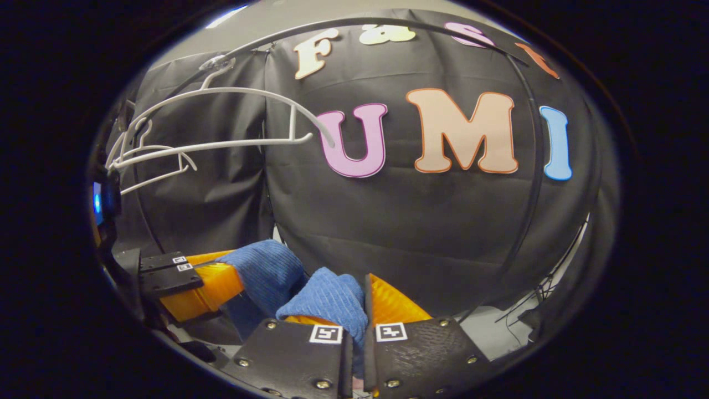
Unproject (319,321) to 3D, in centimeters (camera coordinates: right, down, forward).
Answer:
(-2.0, 7.5, 7.7)

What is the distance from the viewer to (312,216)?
0.75 metres

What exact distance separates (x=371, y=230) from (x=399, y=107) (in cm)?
49.6

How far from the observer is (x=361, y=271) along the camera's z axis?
0.73 m

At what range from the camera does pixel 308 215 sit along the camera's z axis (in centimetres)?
75.4

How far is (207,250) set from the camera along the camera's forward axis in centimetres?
48.2

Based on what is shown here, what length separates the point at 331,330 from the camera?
6.3 centimetres

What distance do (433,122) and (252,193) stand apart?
0.78 m

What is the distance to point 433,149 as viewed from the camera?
474mm

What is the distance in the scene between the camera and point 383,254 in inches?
25.84

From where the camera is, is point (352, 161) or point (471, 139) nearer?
point (471, 139)

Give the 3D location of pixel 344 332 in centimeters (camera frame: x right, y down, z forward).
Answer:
(-0.6, 7.2, 6.5)

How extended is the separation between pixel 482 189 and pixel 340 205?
19.95 inches

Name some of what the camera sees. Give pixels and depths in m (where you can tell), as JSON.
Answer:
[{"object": "rail", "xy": [354, 21]}, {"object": "blue garment", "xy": [327, 299], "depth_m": 0.091}]

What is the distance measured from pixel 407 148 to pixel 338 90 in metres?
0.36

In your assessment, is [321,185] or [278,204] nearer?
[321,185]

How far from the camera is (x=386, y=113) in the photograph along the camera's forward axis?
0.49 m

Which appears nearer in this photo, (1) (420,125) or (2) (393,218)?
(1) (420,125)
